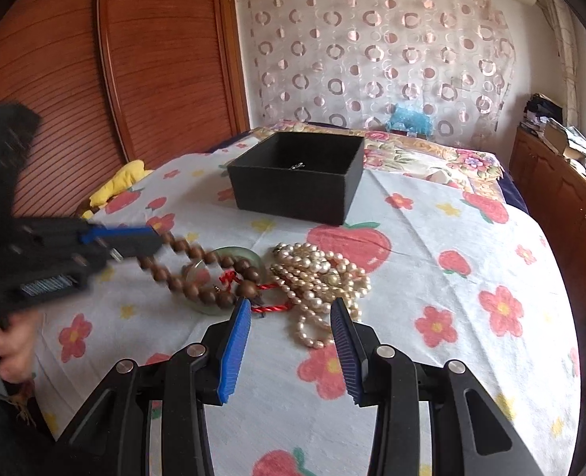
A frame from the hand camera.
Tell me the distance from the viewpoint to the surface at (135, 312). (in inches) 6.9 inches
What distance separates the surface at (335, 376) from the surface at (202, 360) (inches)? 3.9 inches
Do you think the surface at (335, 376) or the surface at (96, 151) is closer to the camera? The surface at (335, 376)
Find the distance between the surface at (357, 171) and the camera. (in inches) 10.4 inches
Between the surface at (357, 171) and the surface at (135, 312), how far is it (inches)? 10.6 inches
Could you estimate how far the surface at (117, 139) is from the camera (inches)? 28.1 inches
